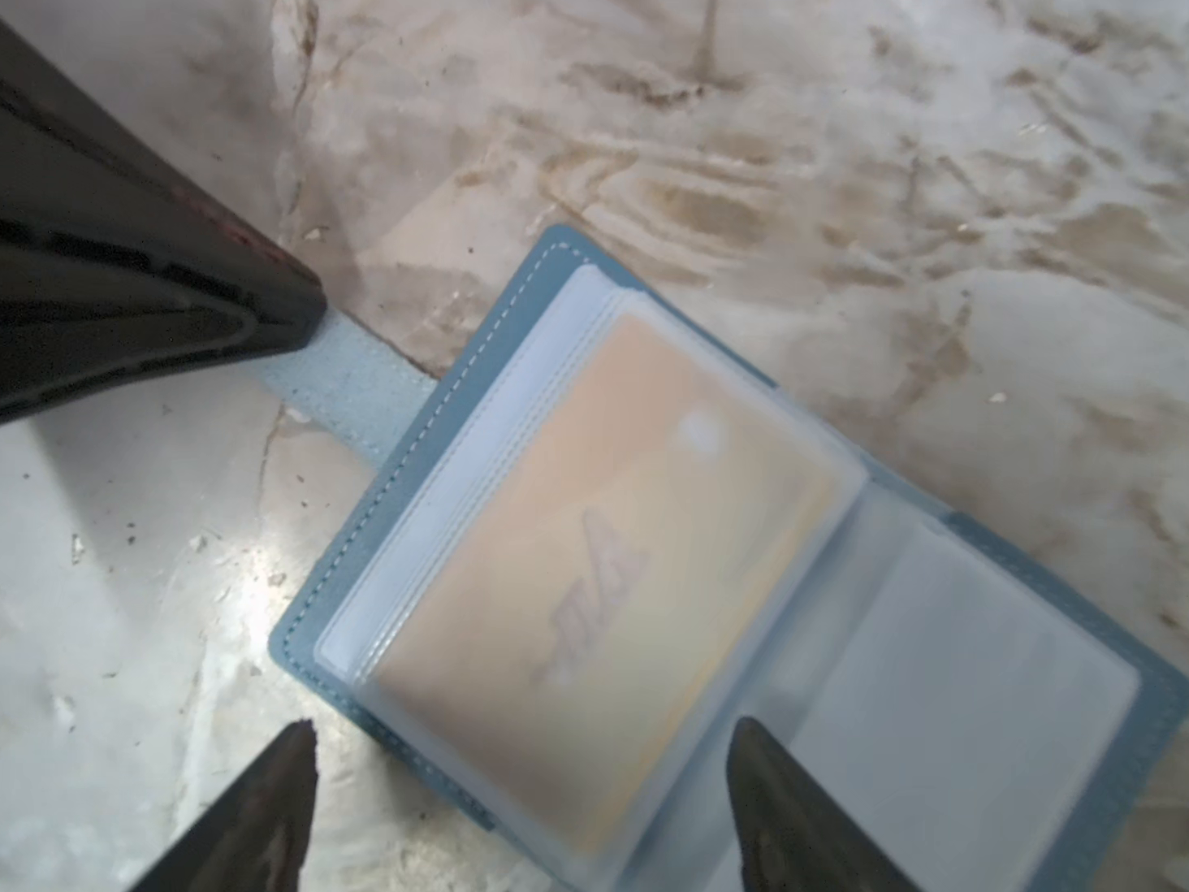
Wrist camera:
- physical length of the tan card: 8.6 centimetres
- the tan card_width: 5.4 centimetres
